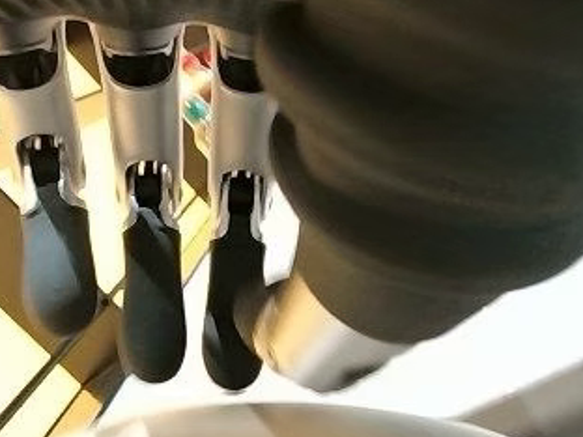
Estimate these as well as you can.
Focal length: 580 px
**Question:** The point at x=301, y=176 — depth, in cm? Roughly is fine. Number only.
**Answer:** 7

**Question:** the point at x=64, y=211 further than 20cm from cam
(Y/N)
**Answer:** N.

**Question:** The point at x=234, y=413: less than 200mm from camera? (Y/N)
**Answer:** Y.

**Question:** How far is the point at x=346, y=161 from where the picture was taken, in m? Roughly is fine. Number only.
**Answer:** 0.07

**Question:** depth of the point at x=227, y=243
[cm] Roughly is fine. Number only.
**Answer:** 15

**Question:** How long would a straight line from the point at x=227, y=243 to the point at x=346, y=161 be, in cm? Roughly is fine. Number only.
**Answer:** 9

